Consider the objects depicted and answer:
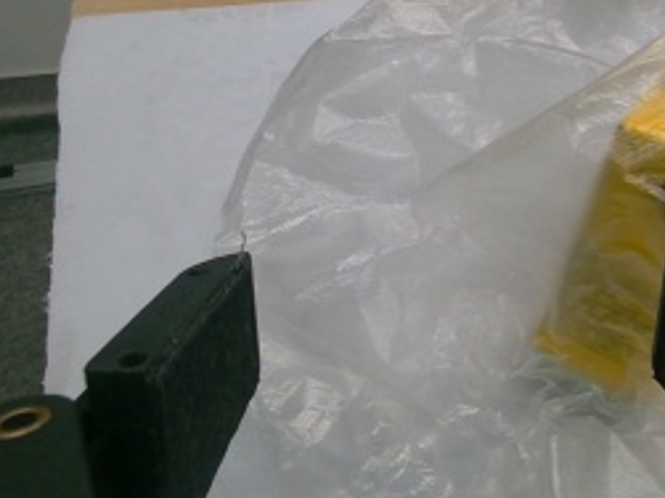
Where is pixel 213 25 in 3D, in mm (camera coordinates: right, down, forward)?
(-79, -152, 400)

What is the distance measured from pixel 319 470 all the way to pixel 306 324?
0.146 ft

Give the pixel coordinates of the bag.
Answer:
(472, 202)

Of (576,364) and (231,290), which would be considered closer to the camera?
(231,290)

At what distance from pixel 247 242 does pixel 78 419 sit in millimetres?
132

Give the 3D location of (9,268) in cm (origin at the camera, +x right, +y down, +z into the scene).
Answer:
(-56.8, 3.5, 108.0)

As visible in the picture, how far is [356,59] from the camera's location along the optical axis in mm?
206

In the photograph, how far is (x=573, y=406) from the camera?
0.565ft

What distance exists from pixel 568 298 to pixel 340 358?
0.239 ft

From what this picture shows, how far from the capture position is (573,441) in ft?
0.55

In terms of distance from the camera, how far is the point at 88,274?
240mm

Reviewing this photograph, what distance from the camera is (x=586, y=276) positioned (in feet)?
0.50

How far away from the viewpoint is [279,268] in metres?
0.19

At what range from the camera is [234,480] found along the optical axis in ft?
0.58

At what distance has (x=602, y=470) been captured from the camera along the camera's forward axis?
16.2 centimetres

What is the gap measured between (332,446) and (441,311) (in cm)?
5.4

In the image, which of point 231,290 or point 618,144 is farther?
point 618,144

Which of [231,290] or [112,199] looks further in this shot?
[112,199]
